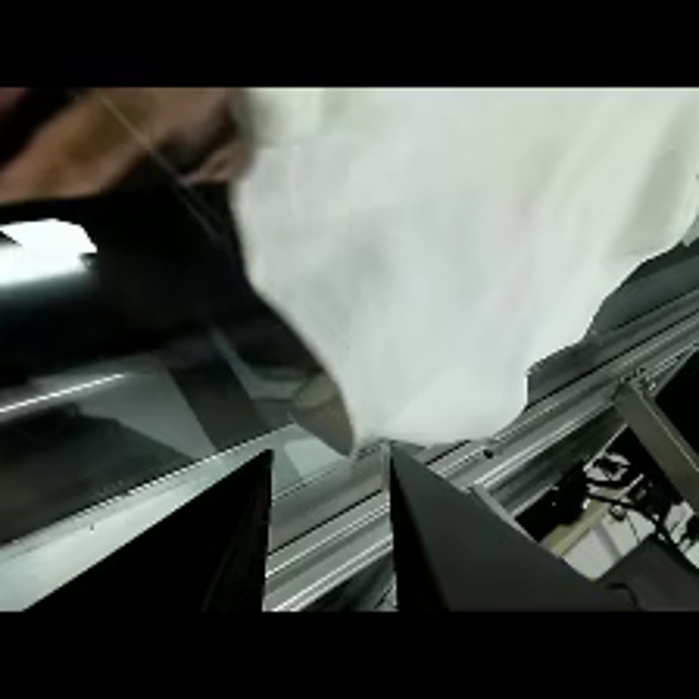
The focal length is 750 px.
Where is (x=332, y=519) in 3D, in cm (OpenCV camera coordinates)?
(0.3, 6.5, 30.6)

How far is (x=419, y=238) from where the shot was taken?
0.560ft

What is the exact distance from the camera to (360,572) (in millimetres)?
316

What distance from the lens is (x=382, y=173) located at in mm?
145

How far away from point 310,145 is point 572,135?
0.317 ft

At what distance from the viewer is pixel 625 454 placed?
0.64 metres

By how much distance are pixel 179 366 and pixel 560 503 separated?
52.3cm

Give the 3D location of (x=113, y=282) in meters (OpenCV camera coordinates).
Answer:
(-0.039, -0.015, 0.139)

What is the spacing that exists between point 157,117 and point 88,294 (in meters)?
0.04

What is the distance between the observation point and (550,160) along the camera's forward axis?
19.3 centimetres

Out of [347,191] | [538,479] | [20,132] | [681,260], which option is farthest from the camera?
[538,479]

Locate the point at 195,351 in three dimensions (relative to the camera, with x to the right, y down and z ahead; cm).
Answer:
(-3.0, -0.2, 17.0)

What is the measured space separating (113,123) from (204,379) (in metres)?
0.08

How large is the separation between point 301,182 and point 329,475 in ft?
0.56

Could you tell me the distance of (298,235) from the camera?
0.460 ft

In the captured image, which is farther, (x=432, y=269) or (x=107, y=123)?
(x=432, y=269)

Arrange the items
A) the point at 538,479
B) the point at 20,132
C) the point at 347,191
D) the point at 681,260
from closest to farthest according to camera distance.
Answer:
the point at 20,132
the point at 347,191
the point at 681,260
the point at 538,479

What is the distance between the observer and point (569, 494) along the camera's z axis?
24.12 inches

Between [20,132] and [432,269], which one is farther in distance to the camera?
[432,269]

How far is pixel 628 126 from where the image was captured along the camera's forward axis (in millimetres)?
212

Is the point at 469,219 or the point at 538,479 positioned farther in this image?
the point at 538,479

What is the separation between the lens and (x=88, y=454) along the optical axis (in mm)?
172

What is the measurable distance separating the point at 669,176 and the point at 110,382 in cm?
20.8
